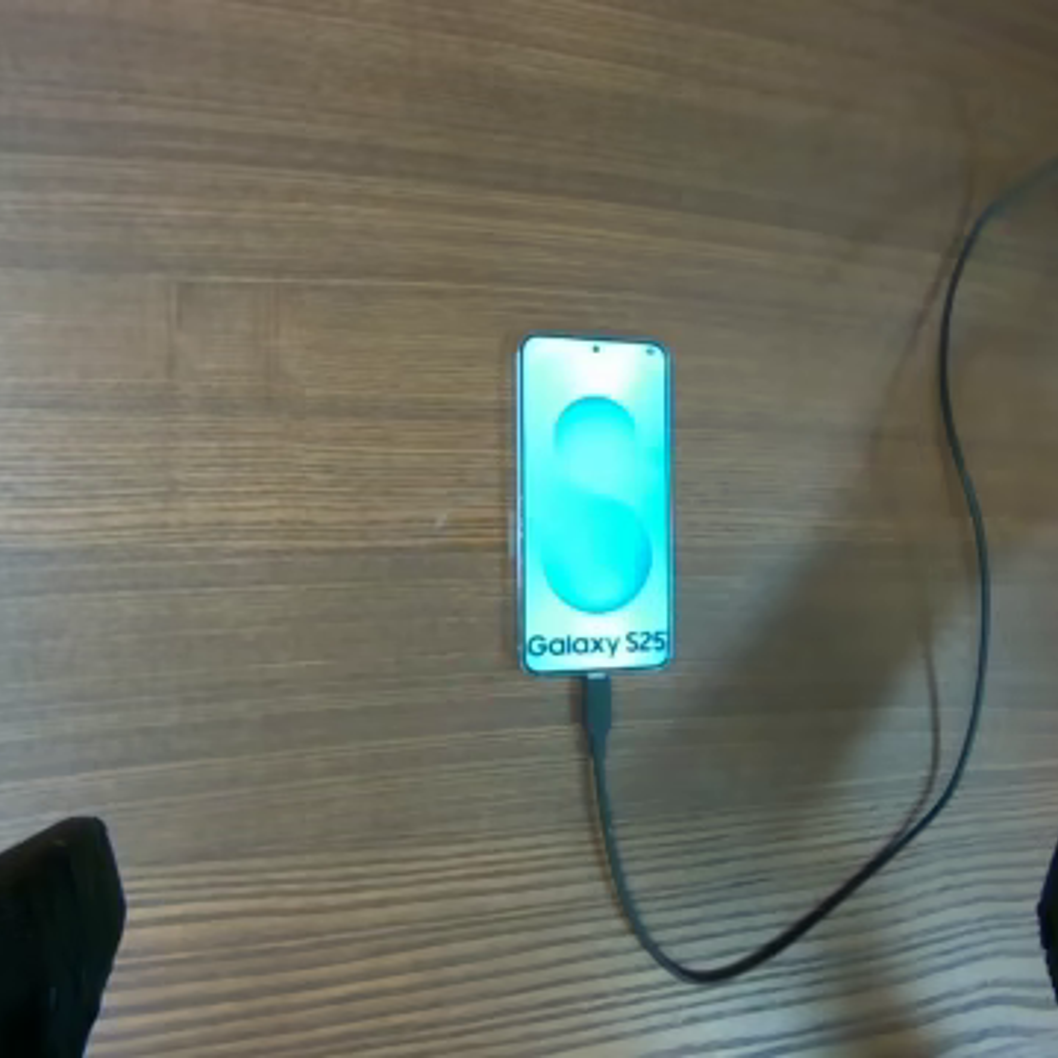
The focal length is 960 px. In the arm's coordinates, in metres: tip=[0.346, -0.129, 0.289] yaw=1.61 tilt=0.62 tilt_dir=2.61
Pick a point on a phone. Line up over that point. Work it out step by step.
Phone: at (592, 380)
Spot straight below the gripper: (315, 652)
Gap right in the image ≈ 0.114 m
Gap up in the image ≈ 0.118 m
Image right, in the arm's axes = (cos(yaw), sin(yaw)) = (cos(1.61), sin(1.61)) = (-0.039, 0.999)
Image up, in the arm's axes = (-sin(yaw), cos(yaw)) = (-0.999, -0.039)
Move = gap right * image right + gap up * image up = 0.114 * (-0.039, 0.999) + 0.118 * (-0.999, -0.039) = (-0.122, 0.109) m
Goal = tip + move = (0.346, -0.129) + (-0.122, 0.109) = (0.224, -0.020) m
Length of the move = sqrt((-0.122)^2 + 0.109^2) = 0.164 m
Lined up already (within 0.02 m)? 0.164 >= 0.02, so no
